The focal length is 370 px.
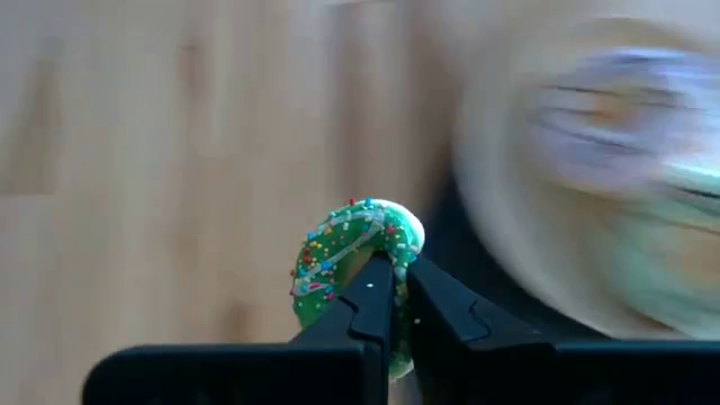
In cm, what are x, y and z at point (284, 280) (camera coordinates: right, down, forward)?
(-4.9, 4.6, 21.4)

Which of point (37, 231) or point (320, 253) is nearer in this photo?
point (320, 253)

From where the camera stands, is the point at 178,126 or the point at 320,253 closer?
the point at 320,253

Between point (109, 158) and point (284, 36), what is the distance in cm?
13.9

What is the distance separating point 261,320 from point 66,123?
182 mm

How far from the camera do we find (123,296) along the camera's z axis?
211mm

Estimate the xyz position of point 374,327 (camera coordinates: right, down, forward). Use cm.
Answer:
(0.1, 2.1, 6.2)

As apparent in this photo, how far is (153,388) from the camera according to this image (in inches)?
1.39

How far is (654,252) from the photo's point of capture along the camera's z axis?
0.20m

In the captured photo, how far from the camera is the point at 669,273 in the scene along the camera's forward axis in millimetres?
194

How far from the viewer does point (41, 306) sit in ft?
0.69

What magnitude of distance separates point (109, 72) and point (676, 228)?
357 mm

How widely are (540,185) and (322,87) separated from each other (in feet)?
0.49

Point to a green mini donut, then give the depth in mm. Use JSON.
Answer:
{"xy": [350, 258], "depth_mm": 101}

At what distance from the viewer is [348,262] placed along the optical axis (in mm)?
101

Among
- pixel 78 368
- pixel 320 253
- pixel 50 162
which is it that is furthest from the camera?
pixel 50 162

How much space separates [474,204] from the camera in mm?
223

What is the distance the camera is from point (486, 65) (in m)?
0.25
